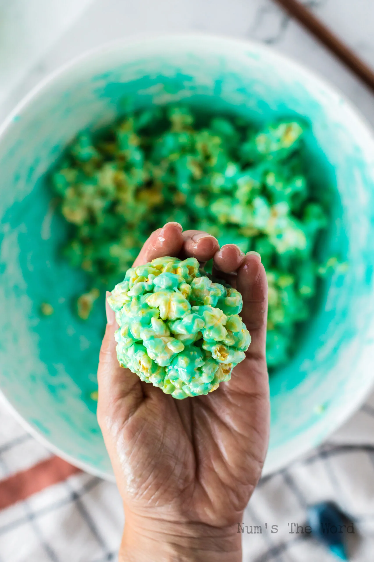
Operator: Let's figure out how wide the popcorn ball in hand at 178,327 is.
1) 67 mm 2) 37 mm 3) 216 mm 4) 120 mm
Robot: 1) 67 mm
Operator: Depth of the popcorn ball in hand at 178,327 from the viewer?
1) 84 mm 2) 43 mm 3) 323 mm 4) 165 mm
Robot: 3) 323 mm
